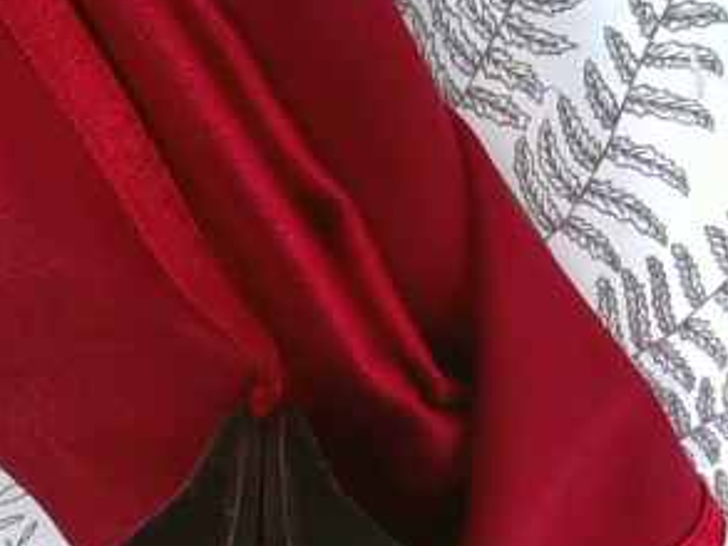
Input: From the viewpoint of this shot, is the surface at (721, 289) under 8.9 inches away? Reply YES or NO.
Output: YES
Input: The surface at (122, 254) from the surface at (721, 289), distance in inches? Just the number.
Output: 4
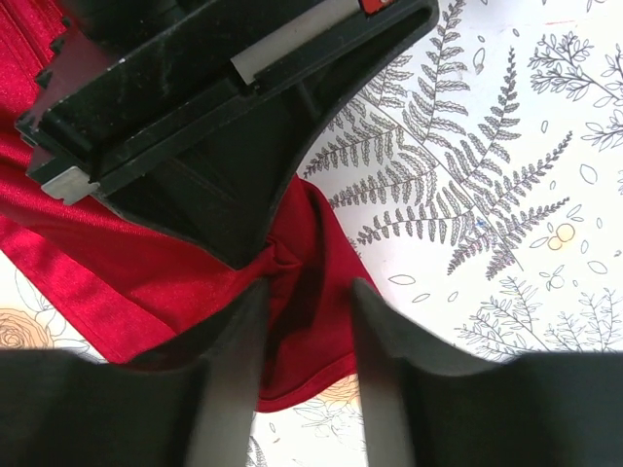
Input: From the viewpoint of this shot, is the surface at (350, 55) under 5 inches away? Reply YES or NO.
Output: YES
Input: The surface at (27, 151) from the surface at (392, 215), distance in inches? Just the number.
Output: 6
